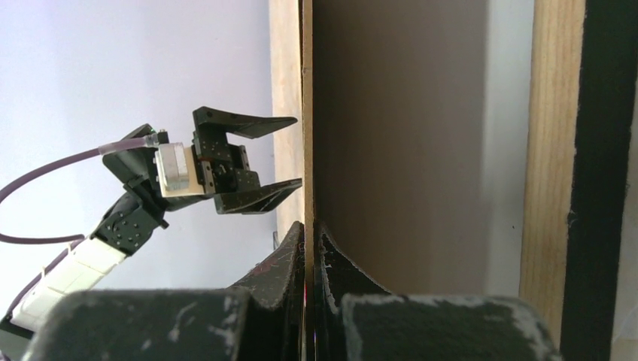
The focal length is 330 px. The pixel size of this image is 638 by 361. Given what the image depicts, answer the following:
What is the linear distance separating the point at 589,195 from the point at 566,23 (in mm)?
50

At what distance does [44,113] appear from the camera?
0.690 metres

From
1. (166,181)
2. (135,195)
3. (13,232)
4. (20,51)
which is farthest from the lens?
(13,232)

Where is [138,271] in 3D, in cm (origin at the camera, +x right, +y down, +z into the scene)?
(-45.8, 22.5, 81.5)

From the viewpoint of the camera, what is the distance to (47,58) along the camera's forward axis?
0.671 metres

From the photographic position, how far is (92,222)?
0.761m

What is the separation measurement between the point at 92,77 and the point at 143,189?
1.478 feet

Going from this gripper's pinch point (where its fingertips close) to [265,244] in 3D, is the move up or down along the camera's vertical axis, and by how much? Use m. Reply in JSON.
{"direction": "down", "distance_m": 0.149}

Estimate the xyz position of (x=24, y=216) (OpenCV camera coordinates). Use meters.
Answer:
(-0.661, 0.077, 0.720)

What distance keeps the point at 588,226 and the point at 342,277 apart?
7.4 centimetres

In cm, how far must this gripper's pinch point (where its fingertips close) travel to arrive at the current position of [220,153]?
27.8

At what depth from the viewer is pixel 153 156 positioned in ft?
1.322

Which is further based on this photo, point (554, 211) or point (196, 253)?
point (196, 253)

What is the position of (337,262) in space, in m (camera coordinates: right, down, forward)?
(0.005, 0.023, 0.095)

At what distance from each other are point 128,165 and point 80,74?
17.84 inches

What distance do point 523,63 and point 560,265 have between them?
76 mm

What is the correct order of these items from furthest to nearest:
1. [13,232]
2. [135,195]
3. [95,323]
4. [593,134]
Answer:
1. [13,232]
2. [135,195]
3. [593,134]
4. [95,323]

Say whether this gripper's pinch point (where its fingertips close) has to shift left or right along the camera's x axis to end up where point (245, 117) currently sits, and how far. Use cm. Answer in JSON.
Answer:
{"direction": "left", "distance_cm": 9.0}

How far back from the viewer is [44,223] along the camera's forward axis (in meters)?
0.734

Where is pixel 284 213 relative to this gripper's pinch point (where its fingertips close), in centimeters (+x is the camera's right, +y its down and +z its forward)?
(-7.3, 4.8, 56.5)

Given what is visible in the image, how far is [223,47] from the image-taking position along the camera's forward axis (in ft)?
2.483

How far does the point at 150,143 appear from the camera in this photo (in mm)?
352

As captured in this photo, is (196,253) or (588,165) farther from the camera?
(196,253)

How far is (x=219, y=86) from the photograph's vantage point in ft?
2.533

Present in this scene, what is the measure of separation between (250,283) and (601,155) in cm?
10.3

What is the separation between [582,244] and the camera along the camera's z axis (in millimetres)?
94

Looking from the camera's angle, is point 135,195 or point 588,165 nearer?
point 588,165
